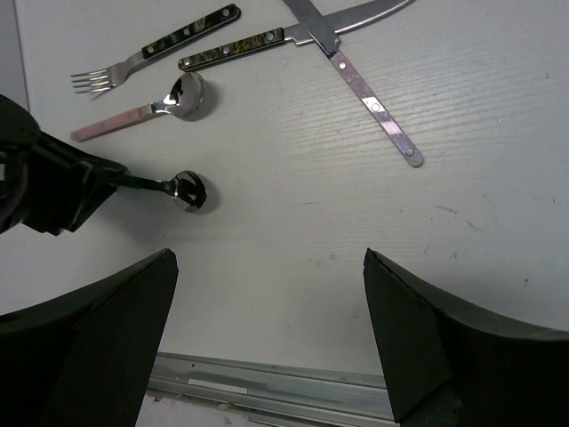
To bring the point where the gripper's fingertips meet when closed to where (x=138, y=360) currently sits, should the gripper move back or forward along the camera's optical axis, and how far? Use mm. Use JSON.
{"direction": "back", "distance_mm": 39}

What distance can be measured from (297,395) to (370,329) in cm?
10.5

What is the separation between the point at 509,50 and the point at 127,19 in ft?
1.227

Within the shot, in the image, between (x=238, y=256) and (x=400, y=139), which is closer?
(x=400, y=139)

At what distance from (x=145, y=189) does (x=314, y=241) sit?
197 mm

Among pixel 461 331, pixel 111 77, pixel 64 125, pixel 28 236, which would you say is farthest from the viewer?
pixel 28 236

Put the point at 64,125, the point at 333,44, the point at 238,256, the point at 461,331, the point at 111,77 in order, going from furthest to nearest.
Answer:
1. the point at 64,125
2. the point at 111,77
3. the point at 238,256
4. the point at 333,44
5. the point at 461,331

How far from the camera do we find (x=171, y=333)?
392 mm

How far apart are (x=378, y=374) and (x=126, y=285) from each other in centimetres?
26.8

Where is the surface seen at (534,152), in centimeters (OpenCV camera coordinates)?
(18.0, -4.8, 24.8)

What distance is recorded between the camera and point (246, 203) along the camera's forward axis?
13.44 inches

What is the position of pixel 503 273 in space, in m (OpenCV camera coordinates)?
(0.166, 0.041, 0.262)

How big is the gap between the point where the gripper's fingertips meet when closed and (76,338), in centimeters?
8.4

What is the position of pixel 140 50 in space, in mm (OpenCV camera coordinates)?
(-158, -184, 378)

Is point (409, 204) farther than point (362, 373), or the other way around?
point (362, 373)

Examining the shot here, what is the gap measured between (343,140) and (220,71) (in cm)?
14.3

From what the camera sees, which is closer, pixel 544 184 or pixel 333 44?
pixel 544 184

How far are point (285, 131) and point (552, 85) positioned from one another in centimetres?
20.3

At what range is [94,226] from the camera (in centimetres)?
42.5

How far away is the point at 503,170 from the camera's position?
25.7 centimetres

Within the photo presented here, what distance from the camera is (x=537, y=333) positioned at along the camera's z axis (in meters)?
0.066

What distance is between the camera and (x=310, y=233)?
1.046ft

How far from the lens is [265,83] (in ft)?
1.063

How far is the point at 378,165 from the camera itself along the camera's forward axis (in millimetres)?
291

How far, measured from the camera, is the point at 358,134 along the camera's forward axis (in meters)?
0.295

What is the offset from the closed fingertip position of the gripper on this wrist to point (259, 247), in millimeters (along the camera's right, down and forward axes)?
(-19, 12, 191)

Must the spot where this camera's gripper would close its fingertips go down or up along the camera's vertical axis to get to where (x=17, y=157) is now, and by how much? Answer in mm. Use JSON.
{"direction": "up", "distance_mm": 55}
